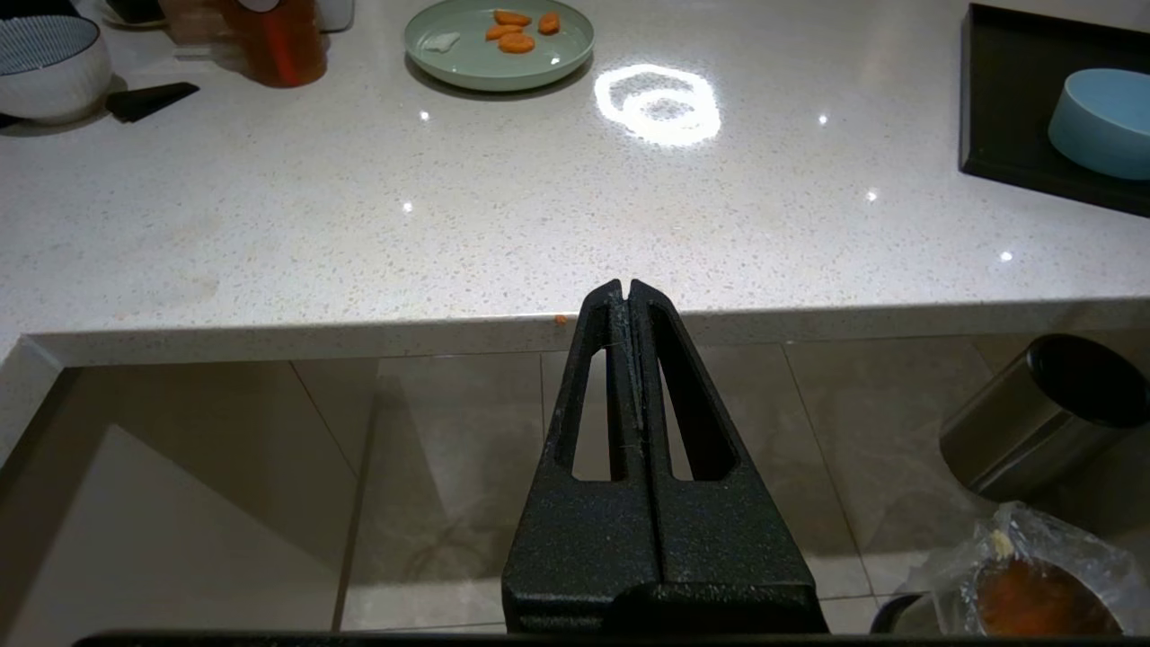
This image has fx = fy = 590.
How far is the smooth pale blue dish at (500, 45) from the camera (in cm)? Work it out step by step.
Physical size ≈ 18.9 cm
Edge pixels: (405, 45), (592, 45)
Size in the image = 592 - 405 = 187 px
Distance = focal length × physical size / size in the image = 590 × 18.9 / 187 = 59.6 cm
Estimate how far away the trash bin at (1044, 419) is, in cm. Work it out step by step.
Physical size ≈ 21.5 cm
Edge pixels: (1009, 365), (1076, 466)
Size in the image = √((1076 - 1009)² + (466 - 365)²) = 121 px
Distance = focal length × physical size / size in the image = 590 × 21.5 / 121 = 104.8 cm
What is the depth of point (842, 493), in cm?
122.5
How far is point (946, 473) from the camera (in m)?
1.262
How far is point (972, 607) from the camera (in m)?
0.789
